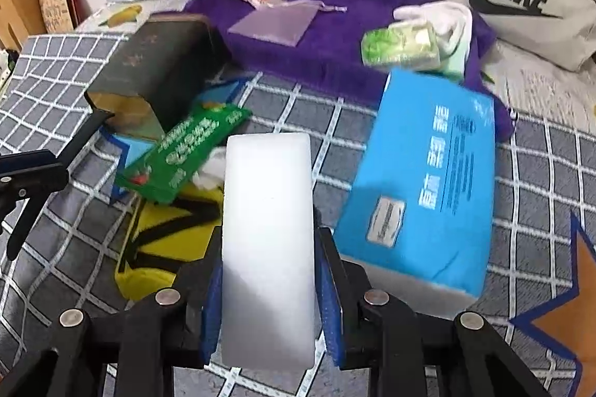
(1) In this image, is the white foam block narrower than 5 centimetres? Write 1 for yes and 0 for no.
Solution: 1
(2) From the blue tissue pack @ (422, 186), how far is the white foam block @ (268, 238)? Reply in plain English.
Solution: Roughly 10.7 centimetres.
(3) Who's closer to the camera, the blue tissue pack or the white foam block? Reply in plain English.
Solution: Going with the white foam block.
